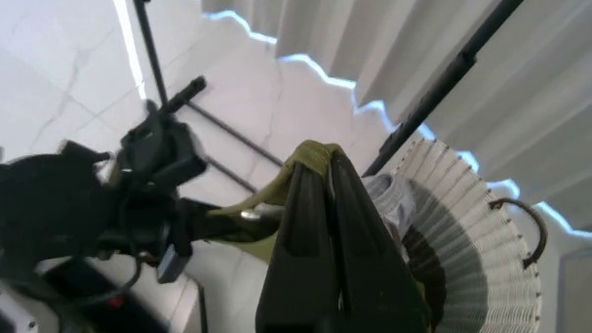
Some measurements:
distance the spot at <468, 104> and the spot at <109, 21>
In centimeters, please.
Around 148 cm, point to point.
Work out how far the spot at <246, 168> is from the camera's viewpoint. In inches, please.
Roughly 44 in from the viewpoint.
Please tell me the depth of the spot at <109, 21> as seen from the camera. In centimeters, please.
Depth: 132 cm.
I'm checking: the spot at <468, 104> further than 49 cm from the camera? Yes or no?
yes
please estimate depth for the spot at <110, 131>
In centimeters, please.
About 109 cm.
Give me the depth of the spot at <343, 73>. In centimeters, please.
Depth: 137 cm.
